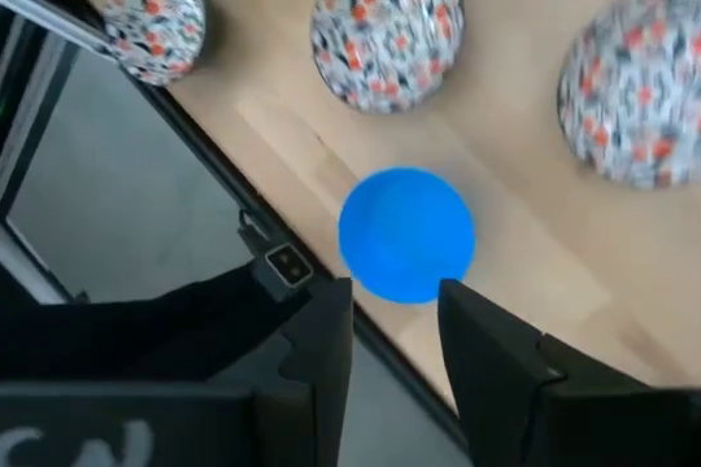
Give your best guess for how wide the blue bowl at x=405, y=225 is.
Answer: 12.5 centimeters
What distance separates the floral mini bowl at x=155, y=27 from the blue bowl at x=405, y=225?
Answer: 33.5 centimeters
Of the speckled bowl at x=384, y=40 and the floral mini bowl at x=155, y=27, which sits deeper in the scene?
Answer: The floral mini bowl
